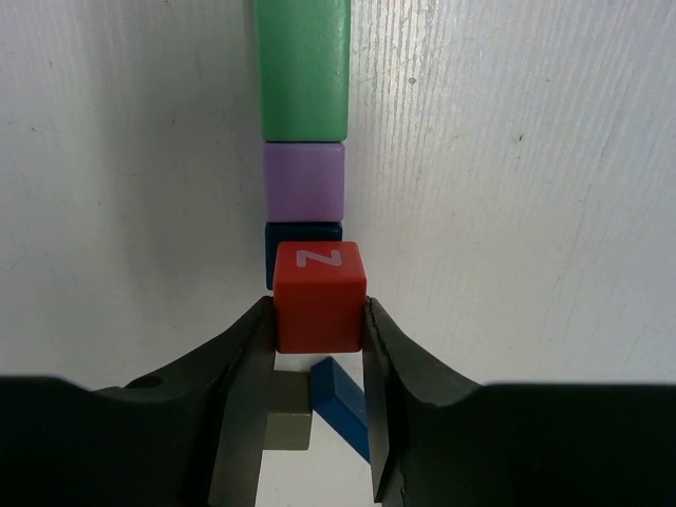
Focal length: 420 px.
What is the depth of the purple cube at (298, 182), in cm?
15.1
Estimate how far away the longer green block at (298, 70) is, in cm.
13.4
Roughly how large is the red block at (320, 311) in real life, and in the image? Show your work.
Physical size ≈ 3.9 cm
Endpoints: (320, 242), (320, 352)
Size in the image = 352 − 242 = 110 px
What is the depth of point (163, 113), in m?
0.163
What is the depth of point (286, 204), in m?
0.153
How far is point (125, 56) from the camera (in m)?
0.153
